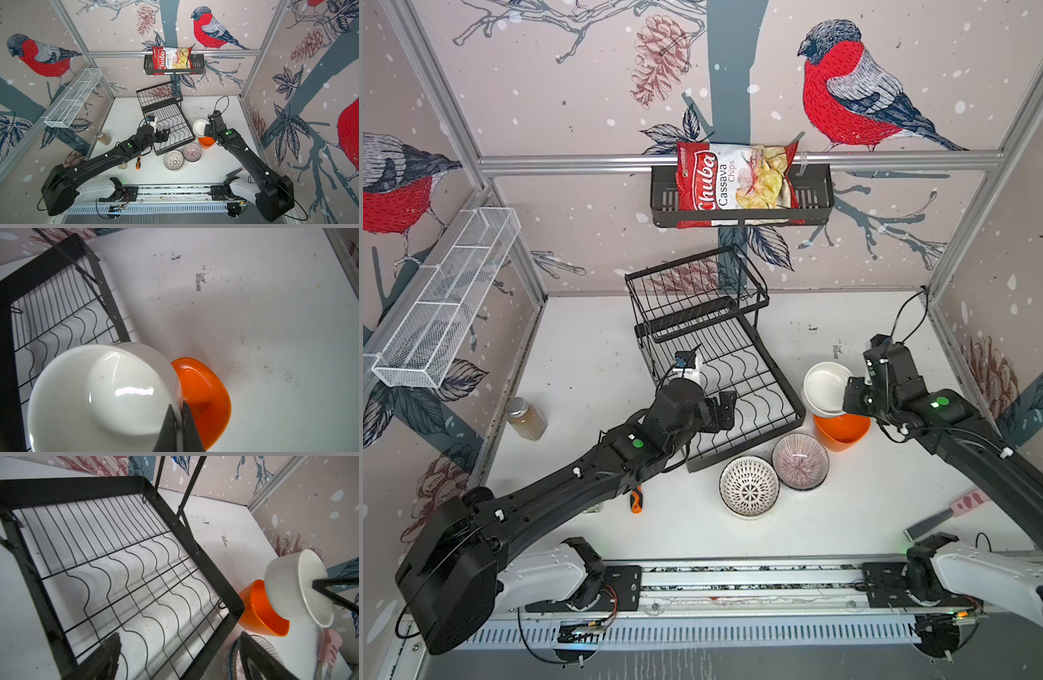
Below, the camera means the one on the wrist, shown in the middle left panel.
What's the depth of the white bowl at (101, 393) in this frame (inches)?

4.9

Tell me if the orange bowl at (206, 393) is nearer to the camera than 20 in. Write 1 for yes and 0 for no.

1

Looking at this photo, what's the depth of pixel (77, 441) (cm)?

10.9

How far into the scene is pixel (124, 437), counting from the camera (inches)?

4.9

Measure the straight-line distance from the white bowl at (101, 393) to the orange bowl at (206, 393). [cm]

18.3

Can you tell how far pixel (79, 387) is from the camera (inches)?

4.5

